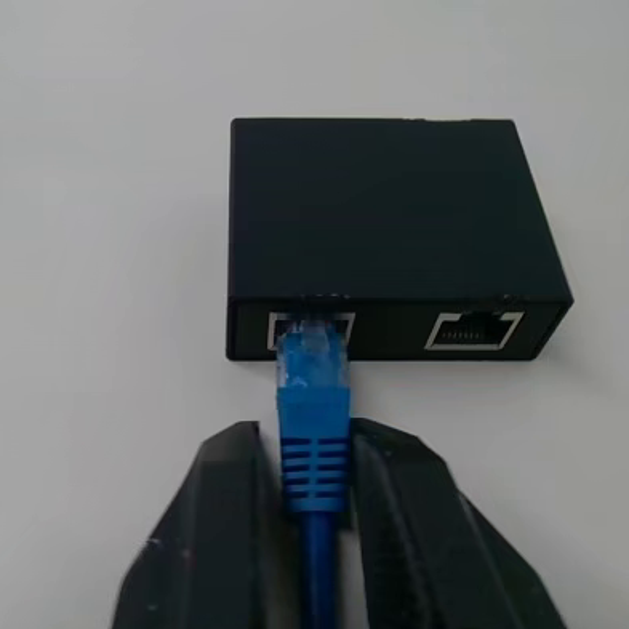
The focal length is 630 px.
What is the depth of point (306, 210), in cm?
11.2
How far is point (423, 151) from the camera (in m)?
0.12
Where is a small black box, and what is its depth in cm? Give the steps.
Location: (402, 231)
Edge pixels: (229, 239), (551, 239)
Apparent size = 551 - 229 = 322 px
Real size ≈ 5.6 cm
Depth = focal length · real size / apparent size = 630 · 5.6 / 322 = 11.0 cm
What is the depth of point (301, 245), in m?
0.11
